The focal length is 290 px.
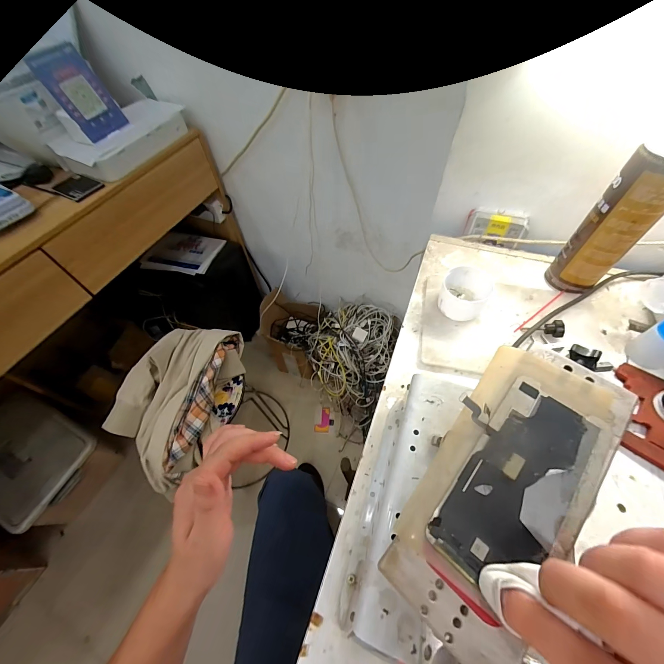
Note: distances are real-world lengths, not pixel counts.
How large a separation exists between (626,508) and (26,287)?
1.007 meters

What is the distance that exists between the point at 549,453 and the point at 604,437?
4.1 centimetres

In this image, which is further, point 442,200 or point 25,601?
point 25,601

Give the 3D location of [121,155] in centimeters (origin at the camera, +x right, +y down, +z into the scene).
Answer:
(-46.8, -39.1, 65.2)

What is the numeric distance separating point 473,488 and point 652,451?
0.290m

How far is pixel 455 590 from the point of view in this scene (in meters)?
0.162

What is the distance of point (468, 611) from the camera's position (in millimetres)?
157

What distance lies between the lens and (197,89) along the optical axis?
2.347ft

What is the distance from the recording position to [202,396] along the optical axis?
64.4cm

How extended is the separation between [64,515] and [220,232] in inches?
40.06

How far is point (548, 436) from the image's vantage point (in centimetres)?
19.7

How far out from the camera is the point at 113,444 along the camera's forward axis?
1.011 metres

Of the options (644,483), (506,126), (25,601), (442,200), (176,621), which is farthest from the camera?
(25,601)

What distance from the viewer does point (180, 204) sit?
2.672ft

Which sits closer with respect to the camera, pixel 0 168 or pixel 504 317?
pixel 504 317

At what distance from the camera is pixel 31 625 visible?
33.56 inches

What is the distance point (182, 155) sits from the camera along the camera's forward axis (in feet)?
2.452

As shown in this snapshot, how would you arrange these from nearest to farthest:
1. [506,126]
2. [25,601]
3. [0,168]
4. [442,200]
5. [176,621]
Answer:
[176,621], [506,126], [442,200], [0,168], [25,601]

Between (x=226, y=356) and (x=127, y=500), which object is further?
(x=127, y=500)

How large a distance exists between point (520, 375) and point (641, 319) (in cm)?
35.2

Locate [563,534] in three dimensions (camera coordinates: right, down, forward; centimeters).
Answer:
(13.2, 11.6, 16.8)

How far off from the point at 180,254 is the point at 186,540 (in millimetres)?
985

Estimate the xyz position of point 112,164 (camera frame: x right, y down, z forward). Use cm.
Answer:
(-47.2, -36.0, 63.0)
